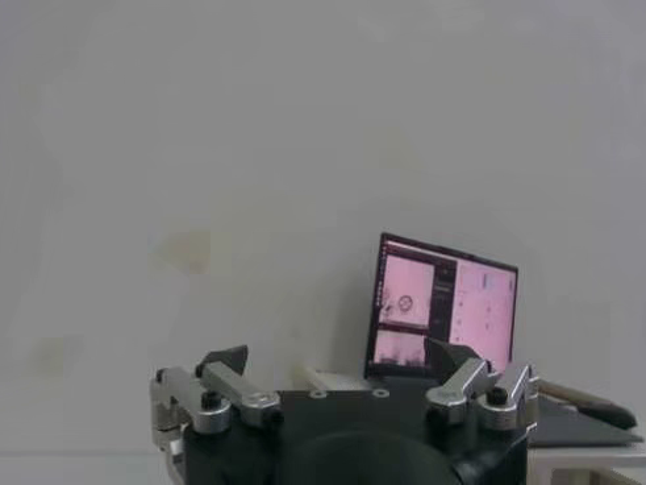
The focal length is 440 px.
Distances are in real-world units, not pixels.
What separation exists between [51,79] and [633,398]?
4.726 ft

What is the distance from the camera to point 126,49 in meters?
0.664

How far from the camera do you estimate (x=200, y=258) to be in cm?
70.4

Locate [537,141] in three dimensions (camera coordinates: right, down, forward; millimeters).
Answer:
(488, -229, 994)

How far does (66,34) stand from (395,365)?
0.723 metres

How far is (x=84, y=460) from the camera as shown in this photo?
617 millimetres

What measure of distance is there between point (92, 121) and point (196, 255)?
0.817 feet

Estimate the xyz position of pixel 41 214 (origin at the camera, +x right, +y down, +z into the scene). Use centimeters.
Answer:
(-40.3, -4.0, 61.8)

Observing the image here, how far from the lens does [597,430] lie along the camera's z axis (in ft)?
2.144

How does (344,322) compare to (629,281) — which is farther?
(629,281)

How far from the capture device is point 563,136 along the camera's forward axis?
102.7 cm

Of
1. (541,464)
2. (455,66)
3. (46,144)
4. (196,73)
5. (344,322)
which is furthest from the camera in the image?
(455,66)

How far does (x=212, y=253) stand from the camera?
71.1 centimetres

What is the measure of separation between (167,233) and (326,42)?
443mm

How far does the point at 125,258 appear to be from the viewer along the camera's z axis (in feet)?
2.166

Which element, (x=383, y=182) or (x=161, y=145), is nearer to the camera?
(x=161, y=145)

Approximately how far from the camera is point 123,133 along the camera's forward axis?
0.661 meters

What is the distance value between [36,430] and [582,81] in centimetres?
130.0

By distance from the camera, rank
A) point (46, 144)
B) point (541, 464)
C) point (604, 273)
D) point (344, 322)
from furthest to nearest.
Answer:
point (604, 273) > point (344, 322) > point (46, 144) > point (541, 464)

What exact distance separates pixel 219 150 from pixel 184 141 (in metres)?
0.055

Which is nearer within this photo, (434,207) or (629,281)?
(434,207)

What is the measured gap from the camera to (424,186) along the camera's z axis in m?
0.874

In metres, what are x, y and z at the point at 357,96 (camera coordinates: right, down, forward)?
(0.063, -0.271, 0.815)
